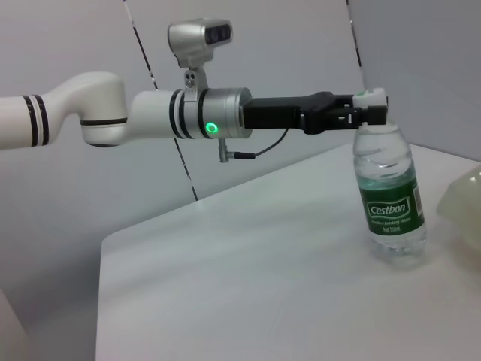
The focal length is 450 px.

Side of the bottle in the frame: right.
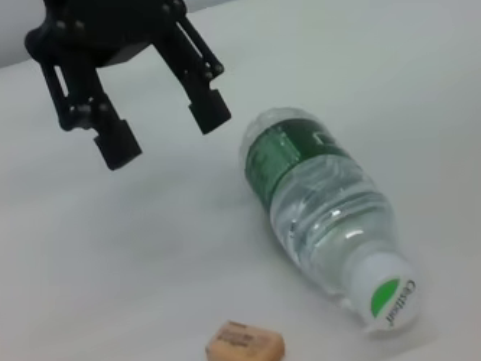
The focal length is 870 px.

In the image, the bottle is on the right.
